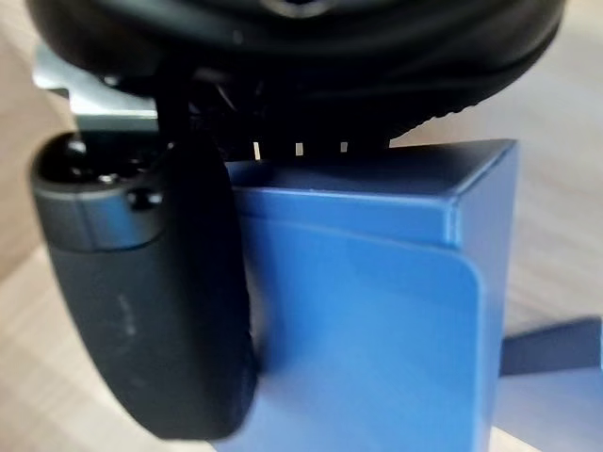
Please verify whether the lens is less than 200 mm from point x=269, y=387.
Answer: yes
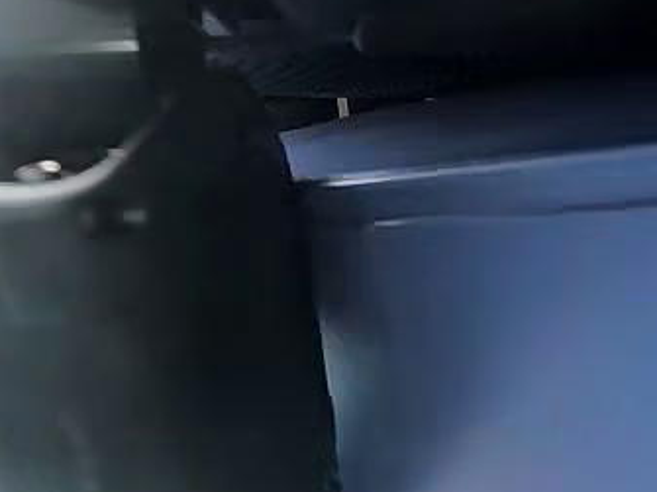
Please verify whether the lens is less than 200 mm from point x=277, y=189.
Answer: yes
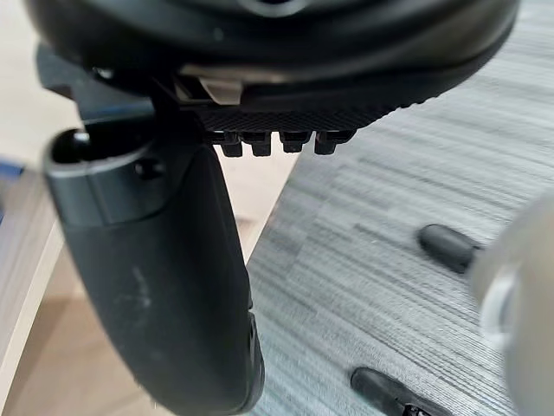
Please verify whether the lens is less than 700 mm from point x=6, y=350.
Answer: yes
